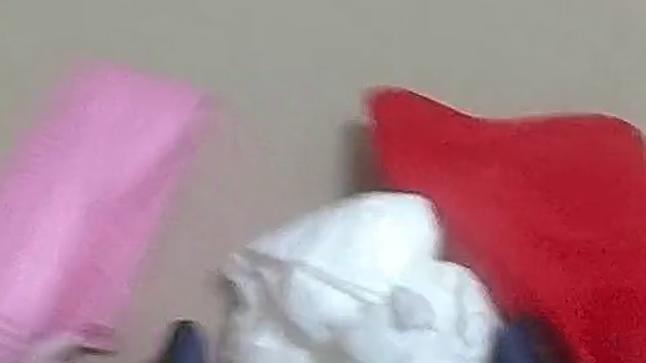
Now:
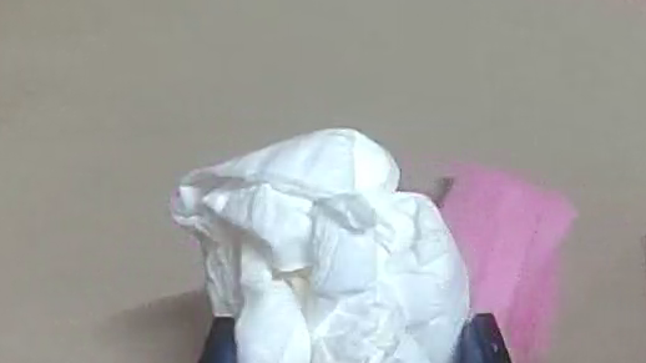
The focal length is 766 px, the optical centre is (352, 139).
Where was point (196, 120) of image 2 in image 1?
out of view
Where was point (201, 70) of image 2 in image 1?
out of view
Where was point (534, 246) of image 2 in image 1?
[136, 153]
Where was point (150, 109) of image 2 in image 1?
out of view
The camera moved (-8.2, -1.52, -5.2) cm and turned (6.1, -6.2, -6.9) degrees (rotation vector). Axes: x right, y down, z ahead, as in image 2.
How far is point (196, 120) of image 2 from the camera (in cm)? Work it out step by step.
Same point in image 1: out of view, so can't triangulate
Depth by eye ≈ 27.0 cm
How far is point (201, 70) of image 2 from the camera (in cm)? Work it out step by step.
Same point in image 1: out of view, so can't triangulate
Depth by eye ≈ 29.5 cm
